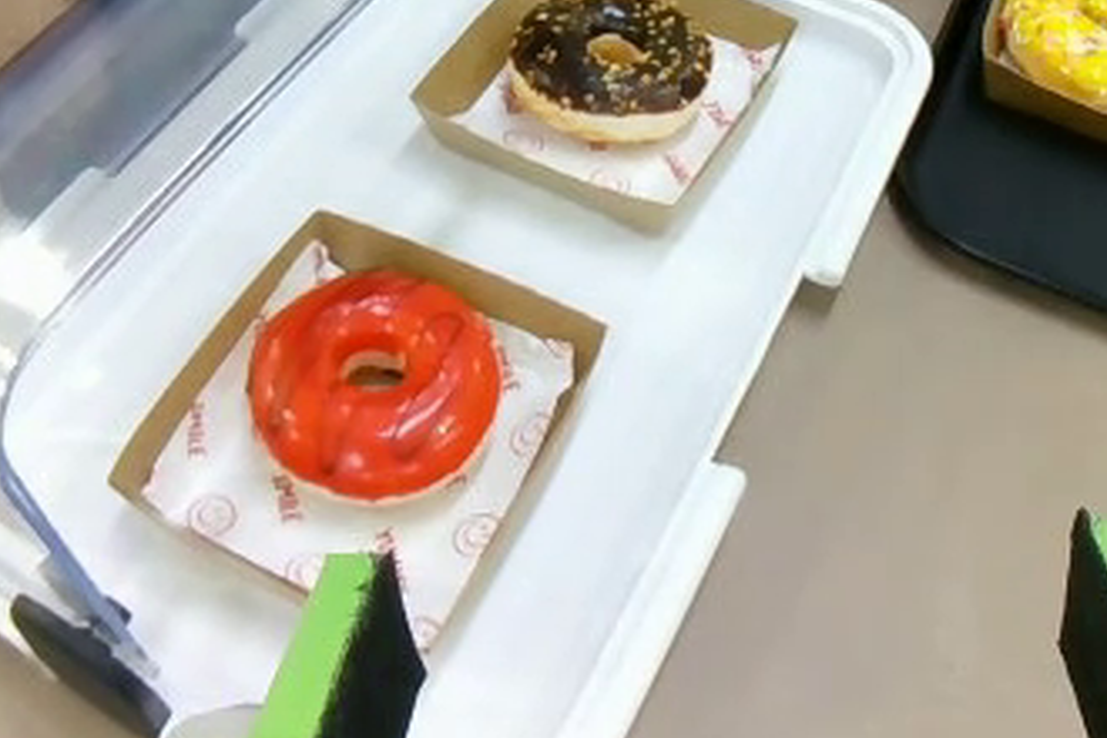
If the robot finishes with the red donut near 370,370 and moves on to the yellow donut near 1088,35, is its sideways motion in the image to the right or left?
Right

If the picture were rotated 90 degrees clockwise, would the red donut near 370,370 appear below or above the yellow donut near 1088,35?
Above

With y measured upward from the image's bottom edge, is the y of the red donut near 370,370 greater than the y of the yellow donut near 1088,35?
No

